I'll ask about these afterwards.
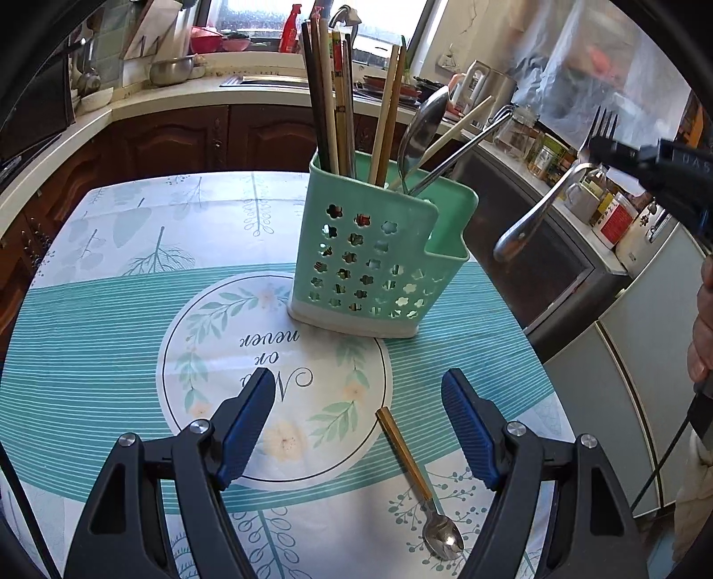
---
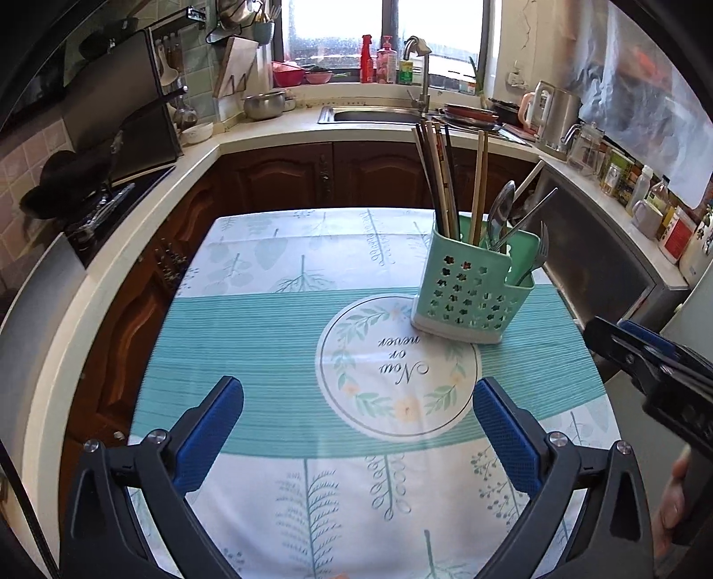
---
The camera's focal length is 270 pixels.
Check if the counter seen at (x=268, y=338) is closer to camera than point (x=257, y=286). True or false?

True

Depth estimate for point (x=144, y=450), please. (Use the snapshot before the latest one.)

~6.1 cm

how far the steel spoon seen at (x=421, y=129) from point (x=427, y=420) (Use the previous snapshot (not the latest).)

~22.0 cm

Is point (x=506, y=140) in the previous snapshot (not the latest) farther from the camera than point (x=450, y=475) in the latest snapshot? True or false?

True

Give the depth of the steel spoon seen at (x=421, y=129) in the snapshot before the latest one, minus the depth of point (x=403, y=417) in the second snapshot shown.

-14.7 cm

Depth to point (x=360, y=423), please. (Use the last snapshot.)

~27.0 cm

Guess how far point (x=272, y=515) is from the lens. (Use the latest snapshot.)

~19.9 cm

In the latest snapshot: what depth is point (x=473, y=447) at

~24.7 cm

